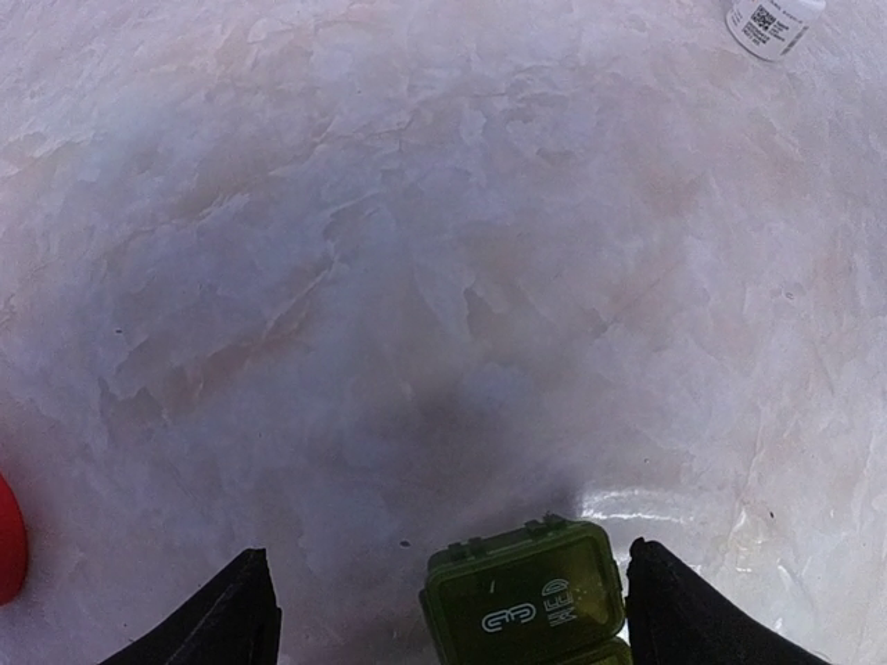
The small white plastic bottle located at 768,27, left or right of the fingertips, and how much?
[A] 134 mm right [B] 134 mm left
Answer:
[A] 134 mm right
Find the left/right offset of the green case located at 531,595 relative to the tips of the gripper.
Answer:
16 mm right
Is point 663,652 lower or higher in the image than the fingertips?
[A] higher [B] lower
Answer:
[B] lower
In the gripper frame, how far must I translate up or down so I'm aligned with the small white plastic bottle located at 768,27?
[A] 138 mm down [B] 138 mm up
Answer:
[B] 138 mm up
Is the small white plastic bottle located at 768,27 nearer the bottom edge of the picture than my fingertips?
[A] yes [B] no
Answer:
[B] no
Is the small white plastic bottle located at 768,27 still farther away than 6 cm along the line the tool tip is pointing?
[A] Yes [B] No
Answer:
[A] Yes
